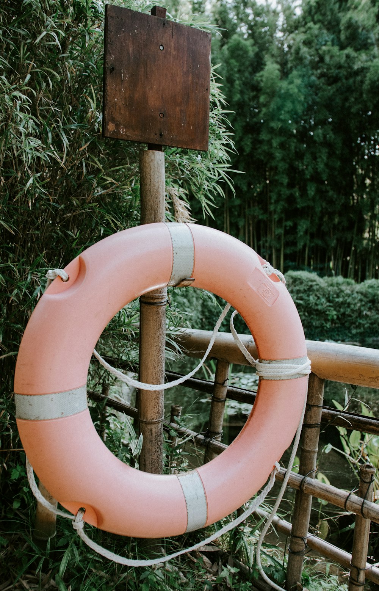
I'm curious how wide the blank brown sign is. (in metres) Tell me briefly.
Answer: About 0.27 m, judging by the image.
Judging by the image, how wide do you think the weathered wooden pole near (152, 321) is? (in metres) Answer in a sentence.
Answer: I'd estimate 0.06 m.
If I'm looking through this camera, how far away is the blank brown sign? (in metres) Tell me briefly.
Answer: Around 1.26 m.
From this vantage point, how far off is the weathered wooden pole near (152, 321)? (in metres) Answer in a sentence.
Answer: The camera is 1.31 m from the weathered wooden pole near (152, 321).
